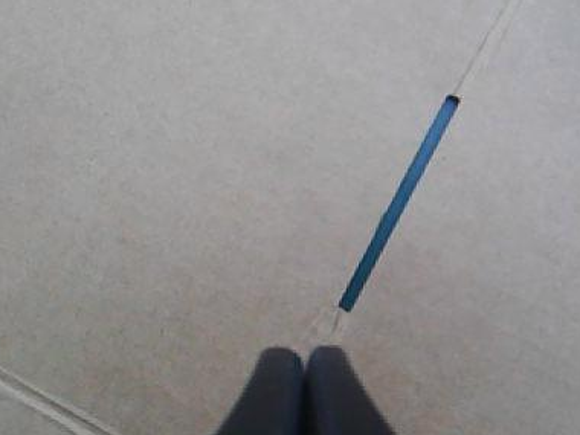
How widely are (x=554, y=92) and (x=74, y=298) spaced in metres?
0.134

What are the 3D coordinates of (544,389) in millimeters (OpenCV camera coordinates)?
(63, 42, 188)

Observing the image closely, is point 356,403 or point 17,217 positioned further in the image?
point 17,217

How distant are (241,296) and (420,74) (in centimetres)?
7.3

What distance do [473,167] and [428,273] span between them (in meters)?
0.029

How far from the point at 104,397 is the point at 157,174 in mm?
61

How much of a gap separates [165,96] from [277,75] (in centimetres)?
3.0

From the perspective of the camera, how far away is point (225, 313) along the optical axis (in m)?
0.197

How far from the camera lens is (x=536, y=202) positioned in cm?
18.7

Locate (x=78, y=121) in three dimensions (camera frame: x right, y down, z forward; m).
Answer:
(-0.056, -0.026, 0.201)

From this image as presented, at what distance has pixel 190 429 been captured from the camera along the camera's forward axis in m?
0.198

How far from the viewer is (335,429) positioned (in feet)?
0.304

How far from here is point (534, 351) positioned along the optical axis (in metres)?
0.188

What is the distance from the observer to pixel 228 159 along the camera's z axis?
196 millimetres

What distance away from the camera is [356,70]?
0.192 m

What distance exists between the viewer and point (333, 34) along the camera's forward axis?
0.193m

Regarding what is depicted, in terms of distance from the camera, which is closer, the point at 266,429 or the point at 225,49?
the point at 266,429

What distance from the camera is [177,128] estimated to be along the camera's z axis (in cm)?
19.8

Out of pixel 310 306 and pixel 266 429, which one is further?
pixel 310 306

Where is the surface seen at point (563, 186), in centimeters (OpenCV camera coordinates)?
(6.8, -0.8, 18.6)
